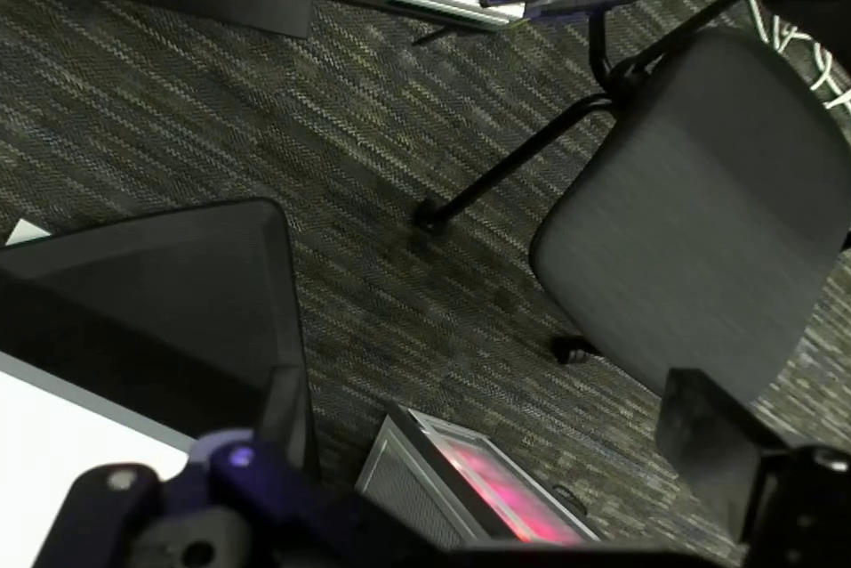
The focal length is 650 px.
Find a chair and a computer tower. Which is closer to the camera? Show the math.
Chair: pixel (702, 215), depth ~ 86.7 cm
Computer tower: pixel (417, 481), depth ~ 109.4 cm
Compare the depths: 86.7 < 109.4
Answer: chair
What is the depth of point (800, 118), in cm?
88.0
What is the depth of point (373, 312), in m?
1.283
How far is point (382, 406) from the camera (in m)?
1.334
